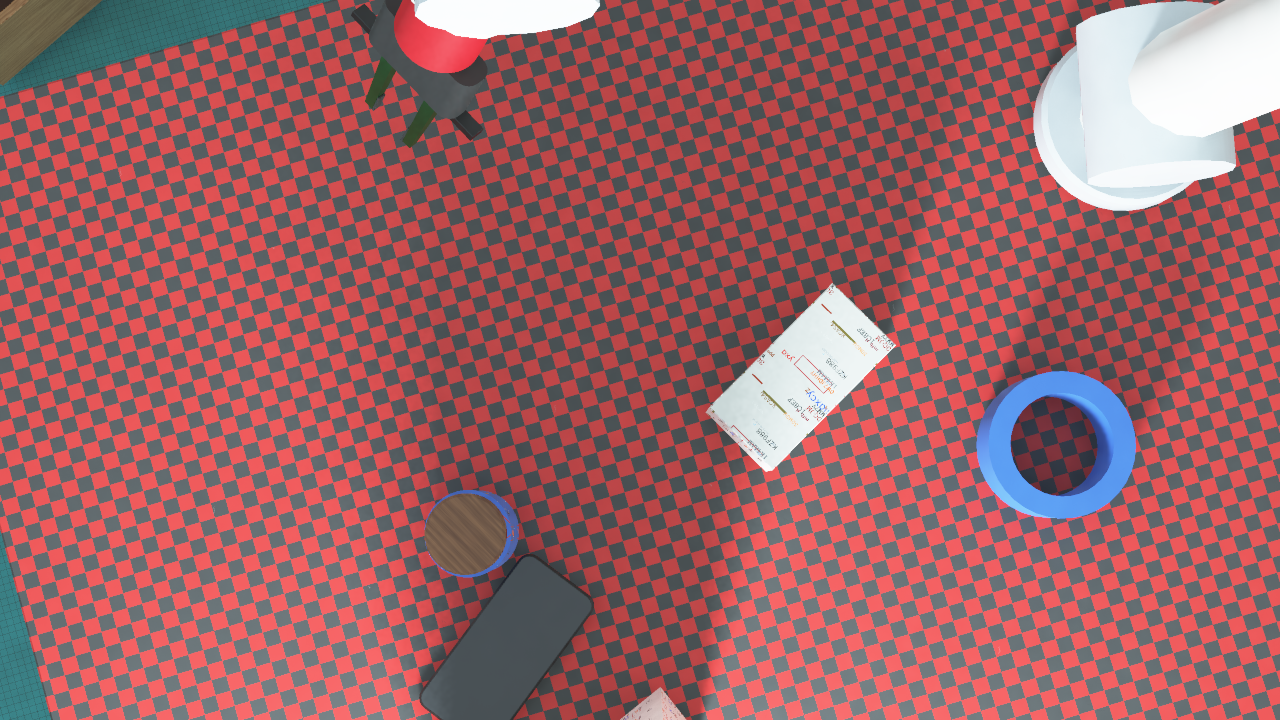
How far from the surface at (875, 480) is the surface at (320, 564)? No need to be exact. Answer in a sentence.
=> The distance of the surface at (320, 564) from the surface at (875, 480) is about 0.4 meters.
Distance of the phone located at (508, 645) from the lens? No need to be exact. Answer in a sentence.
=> From the viewpoint of this photo, the phone located at (508, 645) is 1.3 meters away.
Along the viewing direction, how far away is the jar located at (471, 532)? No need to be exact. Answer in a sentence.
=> The distance from the camera to the jar located at (471, 532) is 1.3 meters.
